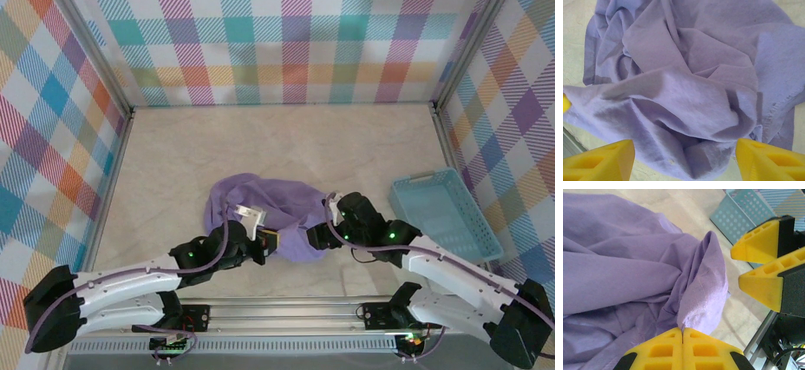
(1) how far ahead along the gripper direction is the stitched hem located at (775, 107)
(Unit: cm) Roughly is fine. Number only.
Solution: 8
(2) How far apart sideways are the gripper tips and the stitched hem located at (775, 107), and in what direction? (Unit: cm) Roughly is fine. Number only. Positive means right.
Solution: 11
